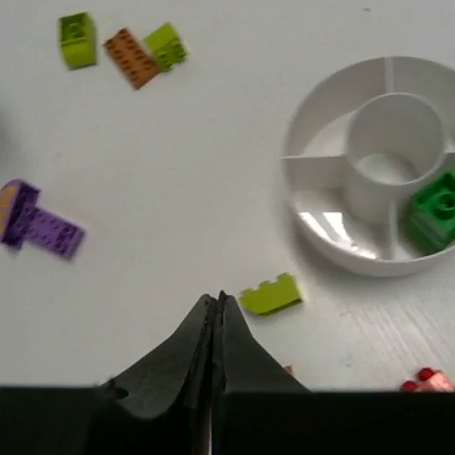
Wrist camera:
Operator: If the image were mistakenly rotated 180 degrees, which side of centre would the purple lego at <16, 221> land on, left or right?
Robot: right
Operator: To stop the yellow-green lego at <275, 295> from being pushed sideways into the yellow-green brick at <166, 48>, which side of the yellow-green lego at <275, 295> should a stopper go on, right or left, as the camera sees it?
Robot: left
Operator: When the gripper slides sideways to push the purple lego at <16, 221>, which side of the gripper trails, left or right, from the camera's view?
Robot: right
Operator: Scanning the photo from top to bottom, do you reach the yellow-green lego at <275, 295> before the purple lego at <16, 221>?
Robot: no
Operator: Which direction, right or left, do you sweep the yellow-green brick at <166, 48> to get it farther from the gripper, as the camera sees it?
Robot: left
